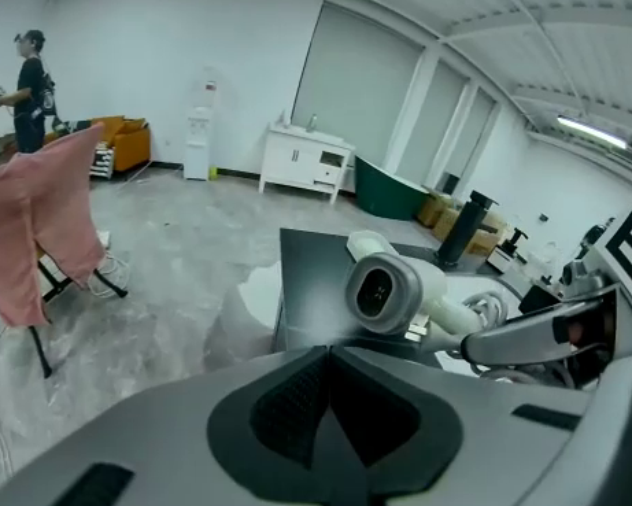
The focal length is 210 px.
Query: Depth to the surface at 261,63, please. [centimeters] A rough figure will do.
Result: Approximately 193 centimeters
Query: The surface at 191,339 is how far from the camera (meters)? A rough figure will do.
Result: Approximately 0.88 meters
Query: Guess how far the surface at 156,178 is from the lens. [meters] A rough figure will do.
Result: Approximately 2.08 meters
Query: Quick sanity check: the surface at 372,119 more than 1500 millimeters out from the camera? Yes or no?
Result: Yes
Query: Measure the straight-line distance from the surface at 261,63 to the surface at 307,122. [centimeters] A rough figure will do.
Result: Approximately 98 centimeters
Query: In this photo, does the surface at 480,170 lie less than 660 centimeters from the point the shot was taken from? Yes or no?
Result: Yes
